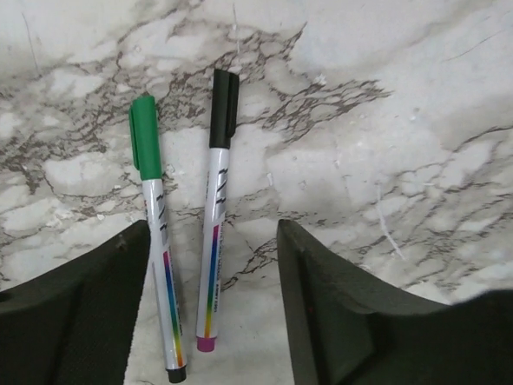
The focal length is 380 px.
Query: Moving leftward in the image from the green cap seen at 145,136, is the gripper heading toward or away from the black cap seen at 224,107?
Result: Away from.
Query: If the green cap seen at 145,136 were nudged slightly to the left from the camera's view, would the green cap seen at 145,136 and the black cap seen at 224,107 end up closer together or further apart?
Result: Further apart.
